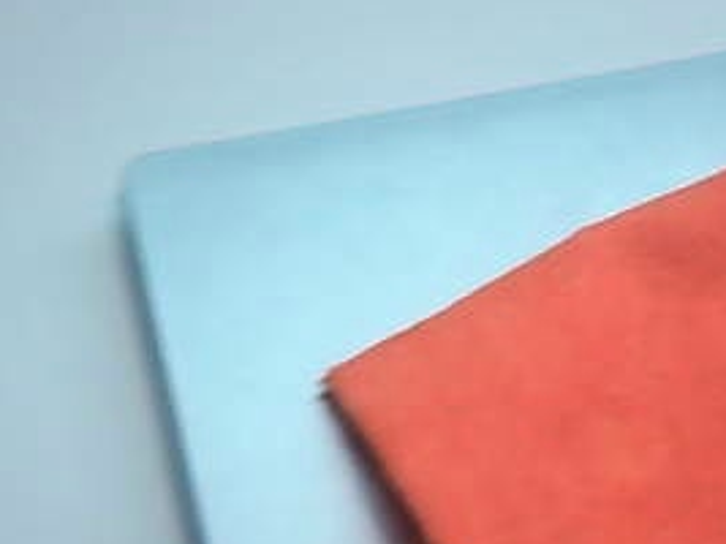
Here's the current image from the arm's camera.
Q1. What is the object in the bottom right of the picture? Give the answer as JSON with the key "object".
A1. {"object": "red cloth"}

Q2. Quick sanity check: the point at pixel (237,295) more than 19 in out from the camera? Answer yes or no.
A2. no

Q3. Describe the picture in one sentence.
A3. A slightly blurry close-up shows the corner of a red cloth lying over a flat, light blue object with a rounded corner, on a pale blue-grey surface.

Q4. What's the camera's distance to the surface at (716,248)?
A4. 12.4 in

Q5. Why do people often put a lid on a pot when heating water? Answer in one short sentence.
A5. The lid keeps heat in, so the water boils sooner.

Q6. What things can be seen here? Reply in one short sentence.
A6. A red cloth and a flat, light blue object on a pale surface.

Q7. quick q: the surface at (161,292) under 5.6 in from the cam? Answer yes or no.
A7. no

